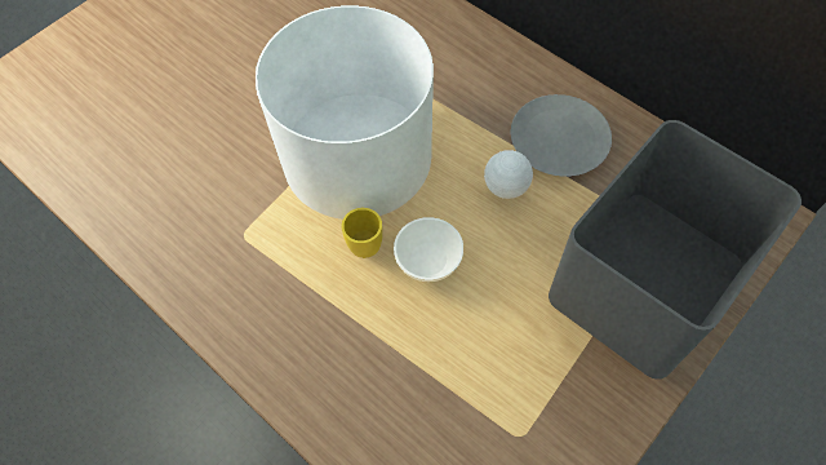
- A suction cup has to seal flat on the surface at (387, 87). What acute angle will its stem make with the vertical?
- 89°
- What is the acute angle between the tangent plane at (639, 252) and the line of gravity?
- 90°
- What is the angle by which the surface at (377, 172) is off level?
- 89°
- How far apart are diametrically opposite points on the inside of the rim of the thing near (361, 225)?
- 1.8 inches
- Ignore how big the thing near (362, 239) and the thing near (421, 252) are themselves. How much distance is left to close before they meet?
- 0.7 inches
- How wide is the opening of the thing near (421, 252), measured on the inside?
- 3.2 inches
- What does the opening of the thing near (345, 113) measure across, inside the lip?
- 8.1 inches
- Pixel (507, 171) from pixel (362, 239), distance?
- 8.2 inches
